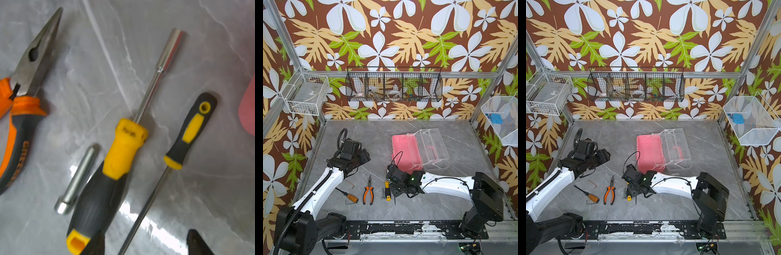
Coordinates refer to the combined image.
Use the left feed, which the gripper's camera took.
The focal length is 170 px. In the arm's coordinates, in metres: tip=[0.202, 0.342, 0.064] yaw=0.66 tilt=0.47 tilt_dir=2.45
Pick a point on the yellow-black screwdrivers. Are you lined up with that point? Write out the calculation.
Yellow-black screwdrivers: pixel (113, 172)
Going straight down, the gripper lands at: (149, 205)
Offset right in the picture: about -0.027 m
Offset up in the picture: about 0.031 m
Picture right, in the arm's axes = (cos(yaw), sin(yaw)) = (cos(0.66), sin(0.66)) = (0.790, 0.613)
Picture up, in the arm's axes = (-sin(yaw), cos(yaw)) = (-0.613, 0.790)
Move = offset right * picture right + offset up * picture up = -0.027 * (0.790, 0.613) + 0.031 * (-0.613, 0.790) = (-0.040, 0.008) m
New position = tip + move = (0.202, 0.342) + (-0.040, 0.008) = (0.162, 0.350) m
Length of the move = sqrt((-0.040)^2 + 0.008^2) = 0.041 m
Lined up (within 0.02 m)? 0.041 >= 0.02, so no
